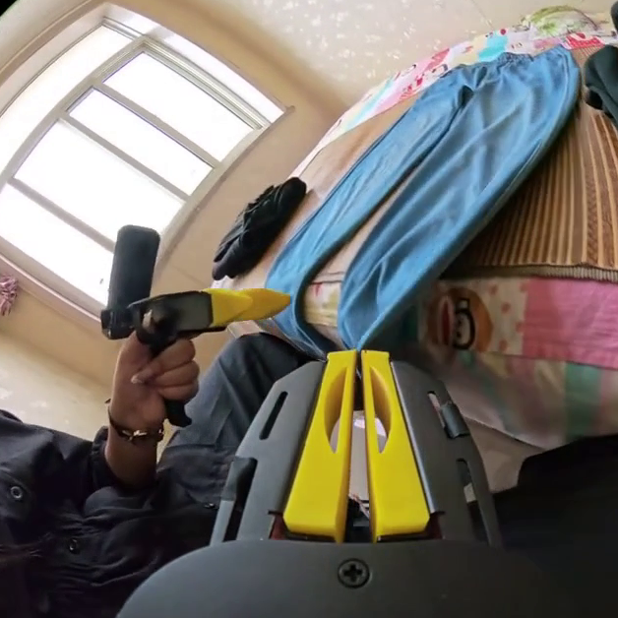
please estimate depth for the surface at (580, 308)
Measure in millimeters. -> 111 millimeters.
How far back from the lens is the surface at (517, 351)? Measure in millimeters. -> 147 millimeters.
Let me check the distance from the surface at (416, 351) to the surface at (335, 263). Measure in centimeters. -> 16.4 centimeters.
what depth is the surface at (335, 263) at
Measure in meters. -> 0.346 meters.
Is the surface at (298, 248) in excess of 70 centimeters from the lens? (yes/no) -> No.
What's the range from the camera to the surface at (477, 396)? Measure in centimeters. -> 19.6 centimeters.
